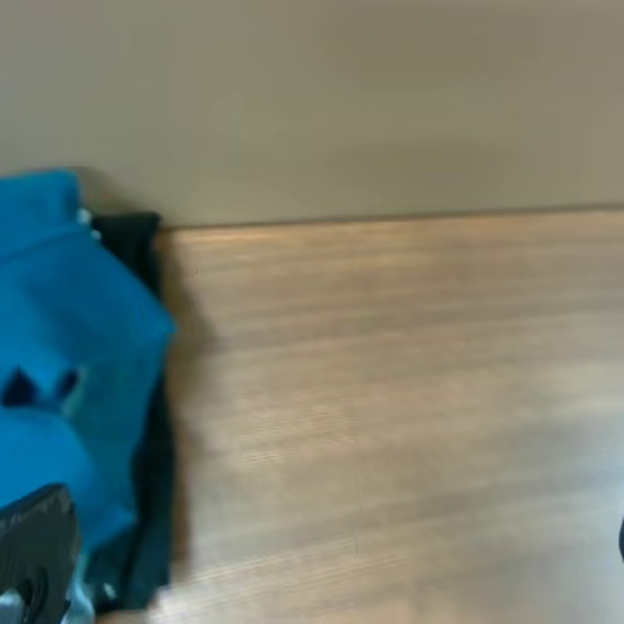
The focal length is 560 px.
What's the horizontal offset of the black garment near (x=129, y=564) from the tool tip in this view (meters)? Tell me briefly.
Maybe 0.129 m left.

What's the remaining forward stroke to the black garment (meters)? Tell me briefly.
About 0.154 m along the axis.

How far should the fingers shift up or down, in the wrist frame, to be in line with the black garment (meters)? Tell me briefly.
Should be 0.199 m down.

